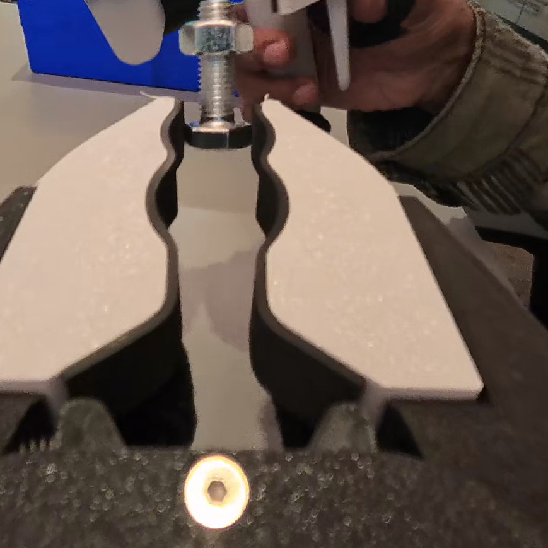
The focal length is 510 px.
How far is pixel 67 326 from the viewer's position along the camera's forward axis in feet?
0.232

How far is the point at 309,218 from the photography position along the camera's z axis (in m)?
0.090

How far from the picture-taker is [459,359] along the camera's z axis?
75 mm

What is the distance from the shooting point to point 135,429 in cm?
23.8

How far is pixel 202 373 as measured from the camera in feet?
0.866

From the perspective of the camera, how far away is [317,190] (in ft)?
0.313

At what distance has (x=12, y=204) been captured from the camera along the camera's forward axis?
86 millimetres

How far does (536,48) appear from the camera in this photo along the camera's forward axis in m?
0.289

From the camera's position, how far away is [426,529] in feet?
0.186
